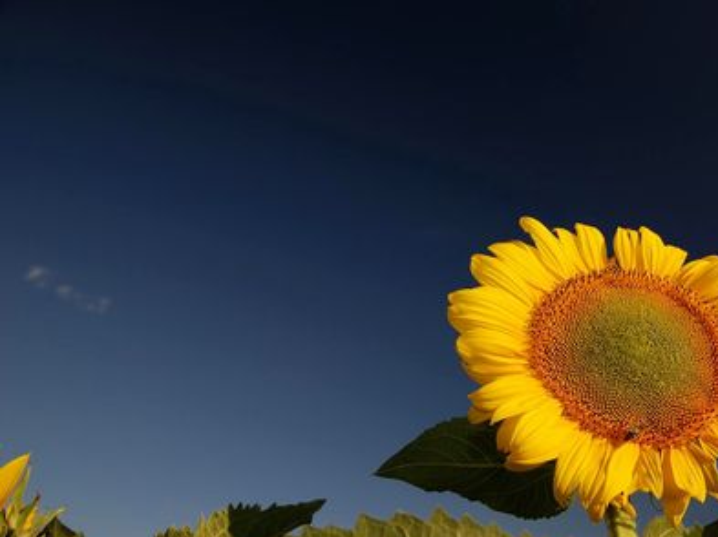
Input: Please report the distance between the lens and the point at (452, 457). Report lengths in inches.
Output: It's about 36.9 inches away.
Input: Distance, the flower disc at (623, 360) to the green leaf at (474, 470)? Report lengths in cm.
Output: Around 14.3 centimeters, point to point.
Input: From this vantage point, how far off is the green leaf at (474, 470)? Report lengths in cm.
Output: Its depth is about 94.5 centimeters.
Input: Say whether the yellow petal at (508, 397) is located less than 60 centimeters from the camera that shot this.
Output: No.
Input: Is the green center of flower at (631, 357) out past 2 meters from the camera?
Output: No.
